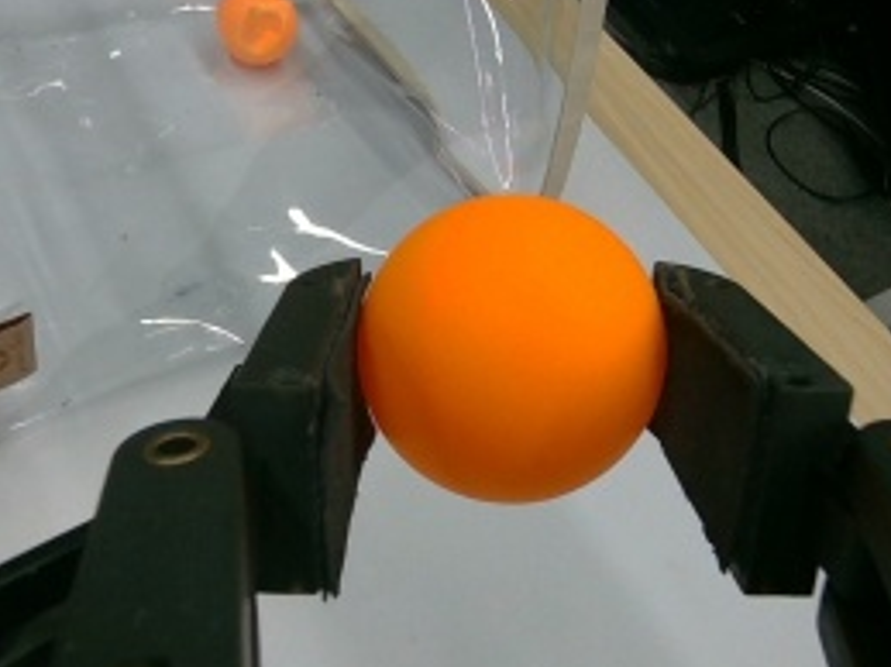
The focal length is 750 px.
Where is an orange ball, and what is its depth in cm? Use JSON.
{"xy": [256, 18], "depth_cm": 36.8}
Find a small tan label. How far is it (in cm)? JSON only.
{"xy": [5, 348], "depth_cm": 21.8}
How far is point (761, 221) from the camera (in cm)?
45.6
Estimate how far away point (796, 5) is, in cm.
168.4
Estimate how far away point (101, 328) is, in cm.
28.2
